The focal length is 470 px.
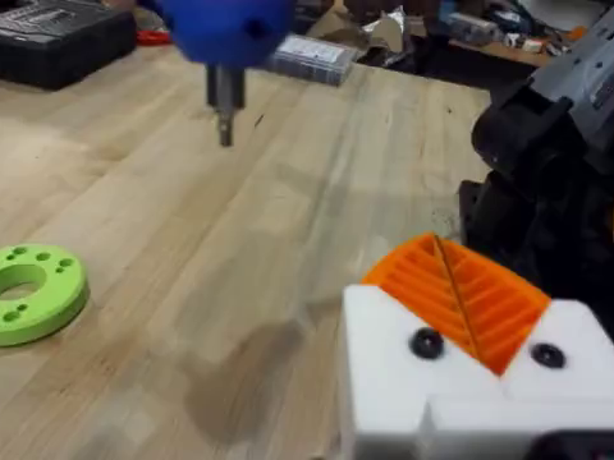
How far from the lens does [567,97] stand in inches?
15.25

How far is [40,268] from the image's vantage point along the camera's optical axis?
14.02 inches

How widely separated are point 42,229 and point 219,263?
15.9 centimetres

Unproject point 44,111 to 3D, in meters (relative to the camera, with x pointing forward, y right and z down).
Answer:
(0.590, -0.325, -0.147)

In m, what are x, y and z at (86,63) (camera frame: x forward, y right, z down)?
(0.681, -0.316, -0.239)

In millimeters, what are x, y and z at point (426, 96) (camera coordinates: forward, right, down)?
(814, 210, -234)

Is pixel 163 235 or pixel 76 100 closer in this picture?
pixel 163 235

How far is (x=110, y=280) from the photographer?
38.1 cm

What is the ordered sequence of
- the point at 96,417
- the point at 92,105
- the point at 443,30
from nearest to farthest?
the point at 96,417 < the point at 92,105 < the point at 443,30

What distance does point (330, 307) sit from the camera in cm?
38.6

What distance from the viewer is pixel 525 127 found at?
0.395m

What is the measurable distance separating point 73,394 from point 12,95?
1.573 ft

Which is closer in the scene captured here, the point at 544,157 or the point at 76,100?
the point at 544,157

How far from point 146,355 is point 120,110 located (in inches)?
15.88

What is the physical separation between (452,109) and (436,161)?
8.29 inches

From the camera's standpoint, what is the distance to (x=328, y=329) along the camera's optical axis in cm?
36.8

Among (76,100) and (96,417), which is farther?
(76,100)

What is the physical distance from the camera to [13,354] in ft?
1.039

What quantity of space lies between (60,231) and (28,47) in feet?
1.070

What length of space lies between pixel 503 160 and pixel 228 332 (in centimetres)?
27.7

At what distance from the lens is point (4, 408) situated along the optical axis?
287mm

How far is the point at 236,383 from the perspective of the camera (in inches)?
12.55

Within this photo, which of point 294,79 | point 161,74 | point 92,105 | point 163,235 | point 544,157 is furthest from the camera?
point 294,79
